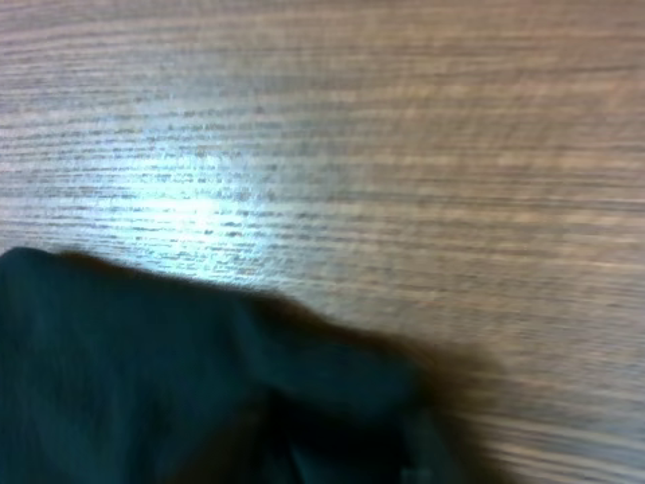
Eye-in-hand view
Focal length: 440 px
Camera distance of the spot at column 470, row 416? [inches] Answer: 3.7 inches
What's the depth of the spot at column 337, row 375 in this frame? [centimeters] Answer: 9.8 centimeters
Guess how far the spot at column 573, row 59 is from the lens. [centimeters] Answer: 8.6 centimeters
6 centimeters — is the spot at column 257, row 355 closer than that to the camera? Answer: no
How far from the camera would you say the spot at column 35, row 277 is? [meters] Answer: 0.128 meters
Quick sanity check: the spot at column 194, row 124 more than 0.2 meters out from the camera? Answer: no
